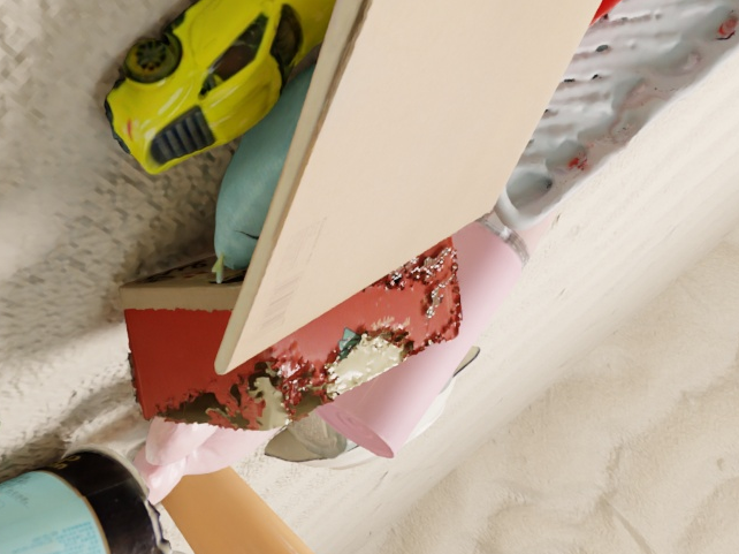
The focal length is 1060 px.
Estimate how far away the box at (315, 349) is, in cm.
49.6
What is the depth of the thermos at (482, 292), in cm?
65.7
